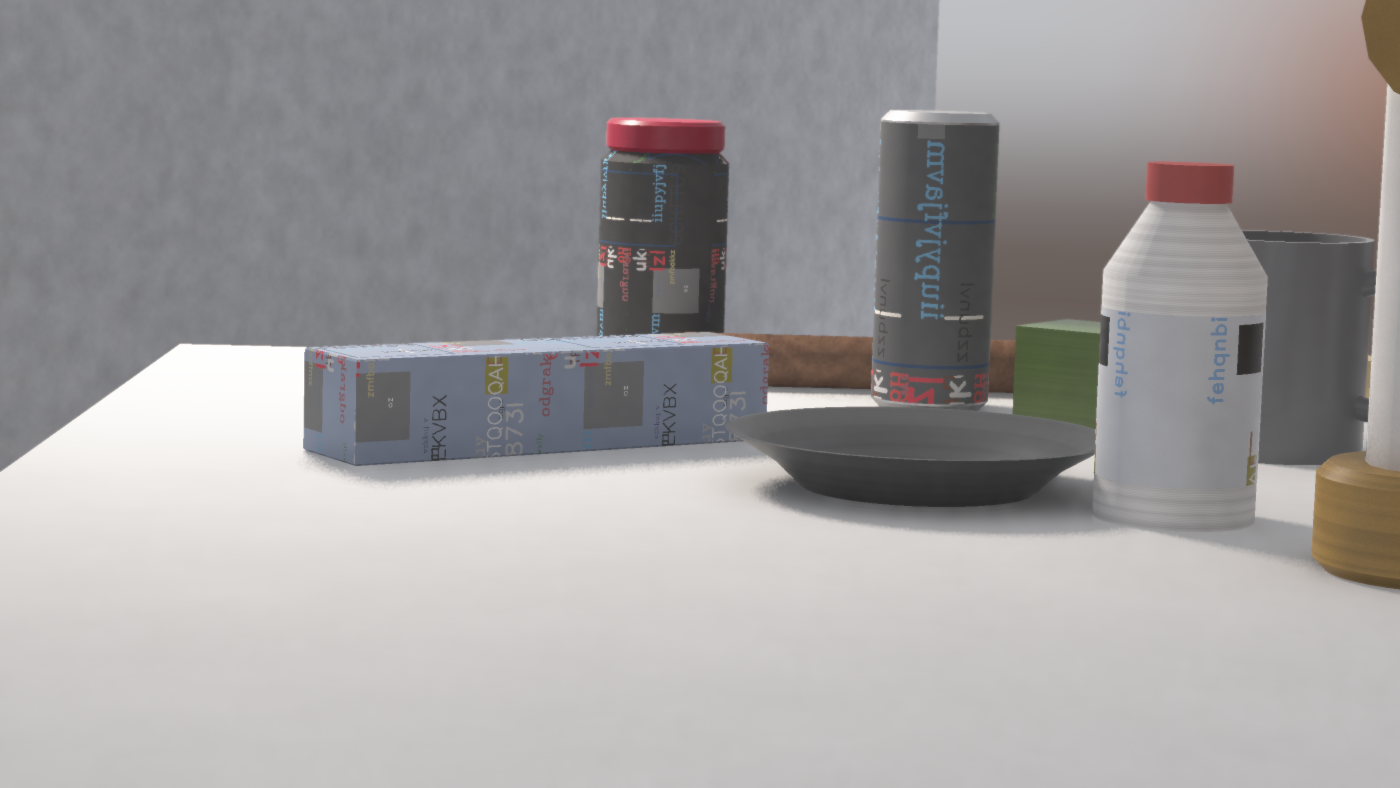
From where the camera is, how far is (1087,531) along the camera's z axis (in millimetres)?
972

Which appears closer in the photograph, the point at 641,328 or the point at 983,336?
the point at 983,336

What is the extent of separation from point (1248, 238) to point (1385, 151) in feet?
0.999

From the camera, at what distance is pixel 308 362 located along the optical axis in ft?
3.606

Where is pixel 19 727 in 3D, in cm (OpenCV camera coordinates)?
(-15.8, 7.8, 66.0)

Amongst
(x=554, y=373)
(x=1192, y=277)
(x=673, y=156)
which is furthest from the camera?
(x=673, y=156)

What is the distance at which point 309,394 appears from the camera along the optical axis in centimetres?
110.0

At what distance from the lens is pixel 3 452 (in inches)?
170.50

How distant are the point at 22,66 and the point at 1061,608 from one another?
12.058 ft

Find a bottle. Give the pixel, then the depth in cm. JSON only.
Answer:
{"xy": [1181, 361], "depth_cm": 97.0}

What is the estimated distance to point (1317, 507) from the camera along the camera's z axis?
2.976 ft

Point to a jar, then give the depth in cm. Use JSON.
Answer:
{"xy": [662, 227], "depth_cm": 136.5}

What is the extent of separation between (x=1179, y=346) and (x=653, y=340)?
266 millimetres

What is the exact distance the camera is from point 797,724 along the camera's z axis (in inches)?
26.98

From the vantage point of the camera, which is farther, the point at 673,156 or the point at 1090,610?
the point at 673,156

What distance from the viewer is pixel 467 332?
17.124 feet

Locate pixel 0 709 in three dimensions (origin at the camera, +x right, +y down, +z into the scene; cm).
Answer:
(-16.7, 7.5, 67.7)

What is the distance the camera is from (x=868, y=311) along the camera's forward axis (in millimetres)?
6378

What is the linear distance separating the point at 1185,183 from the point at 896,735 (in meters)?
0.357
